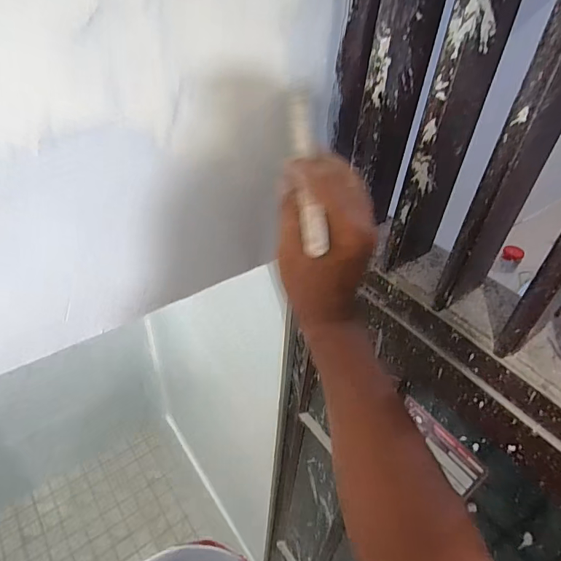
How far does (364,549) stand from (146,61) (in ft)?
1.351

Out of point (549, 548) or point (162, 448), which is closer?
point (549, 548)

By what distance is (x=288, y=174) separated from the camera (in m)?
0.370

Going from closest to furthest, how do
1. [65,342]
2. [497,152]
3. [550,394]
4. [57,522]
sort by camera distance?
[497,152], [550,394], [65,342], [57,522]

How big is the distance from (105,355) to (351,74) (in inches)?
82.85

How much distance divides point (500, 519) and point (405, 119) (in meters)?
0.491

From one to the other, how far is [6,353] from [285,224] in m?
0.293

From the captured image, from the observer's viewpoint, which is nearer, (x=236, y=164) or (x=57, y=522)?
(x=236, y=164)

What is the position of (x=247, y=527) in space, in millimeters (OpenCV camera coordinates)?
(-145, 1082, 1819)

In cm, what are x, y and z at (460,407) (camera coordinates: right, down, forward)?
(20.6, 14.6, 47.6)

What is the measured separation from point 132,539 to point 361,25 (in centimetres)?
244.4

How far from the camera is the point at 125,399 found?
7.637 feet

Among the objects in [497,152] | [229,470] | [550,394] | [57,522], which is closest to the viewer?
[497,152]

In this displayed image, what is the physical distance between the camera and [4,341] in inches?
15.28

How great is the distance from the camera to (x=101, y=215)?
1.223ft

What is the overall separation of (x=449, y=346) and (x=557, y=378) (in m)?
0.102

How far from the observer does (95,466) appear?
2.270 m

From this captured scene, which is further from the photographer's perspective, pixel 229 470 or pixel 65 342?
pixel 229 470

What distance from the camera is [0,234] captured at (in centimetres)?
33.2

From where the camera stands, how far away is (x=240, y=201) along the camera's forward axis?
0.441 meters

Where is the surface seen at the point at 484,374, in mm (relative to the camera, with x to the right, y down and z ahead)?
(213, 98, 433)

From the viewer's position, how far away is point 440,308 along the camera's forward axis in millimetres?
456

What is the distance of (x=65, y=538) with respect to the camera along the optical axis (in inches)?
82.45
